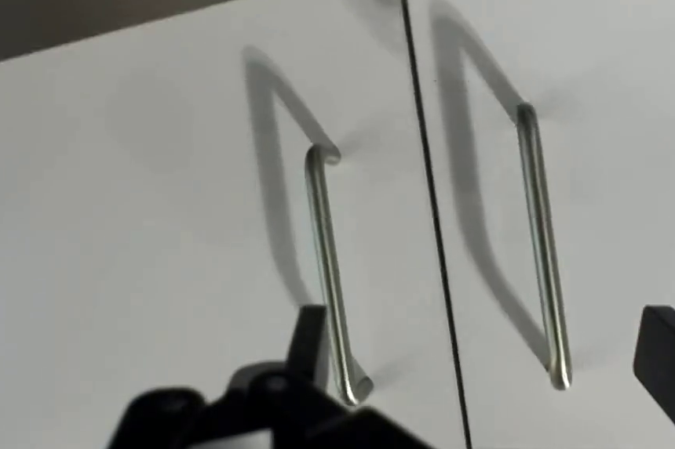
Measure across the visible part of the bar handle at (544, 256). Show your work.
Physical size ≈ 11.1 cm
Edge pixels: (525, 103), (561, 390)
Size in the image = √((561 − 525)² + (390 − 103)²) = 289 px
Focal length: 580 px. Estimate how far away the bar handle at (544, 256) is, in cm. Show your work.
Depth = focal length × physical size ÷ size in the image = 580 × 11.1 ÷ 289 = 22.3 cm
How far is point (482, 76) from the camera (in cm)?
24.5
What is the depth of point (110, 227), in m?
0.273
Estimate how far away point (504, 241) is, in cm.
25.0
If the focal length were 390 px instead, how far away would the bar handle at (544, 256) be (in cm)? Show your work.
Depth = focal length × physical size ÷ size in the image = 390 × 11.1 ÷ 289 = 15.0 cm
